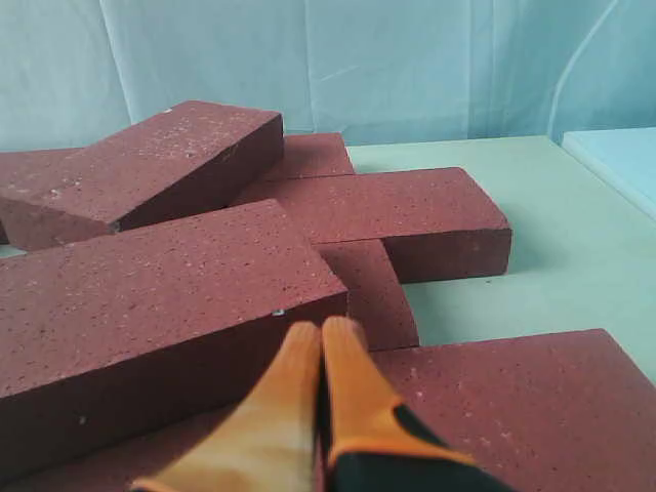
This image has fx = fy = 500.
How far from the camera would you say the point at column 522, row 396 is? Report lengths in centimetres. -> 27.0 cm
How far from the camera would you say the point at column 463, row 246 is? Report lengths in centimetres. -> 41.9 cm
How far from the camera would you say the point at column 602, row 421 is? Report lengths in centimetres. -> 25.6 cm
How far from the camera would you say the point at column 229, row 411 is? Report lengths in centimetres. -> 26.8 cm
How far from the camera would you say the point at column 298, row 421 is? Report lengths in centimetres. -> 7.6 cm
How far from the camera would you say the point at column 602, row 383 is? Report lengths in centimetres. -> 27.7 cm
